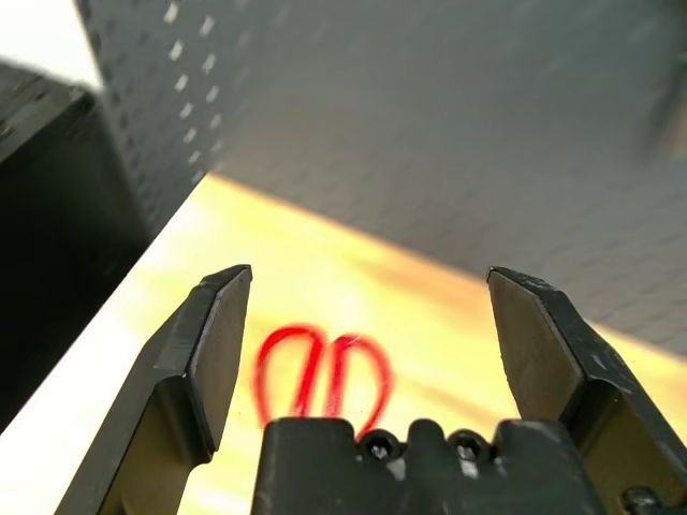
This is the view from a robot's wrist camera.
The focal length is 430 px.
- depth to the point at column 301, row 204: 34 centimeters.
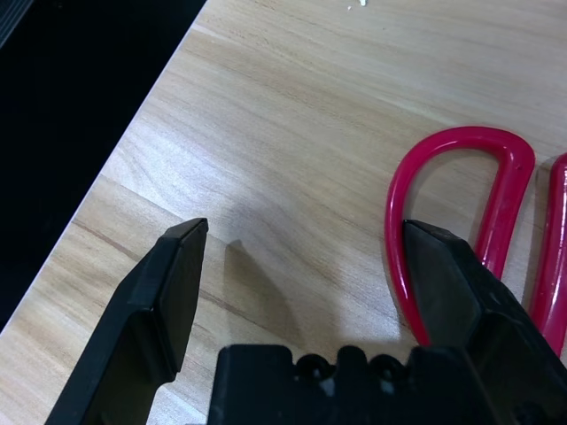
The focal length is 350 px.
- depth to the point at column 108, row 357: 7 centimeters.
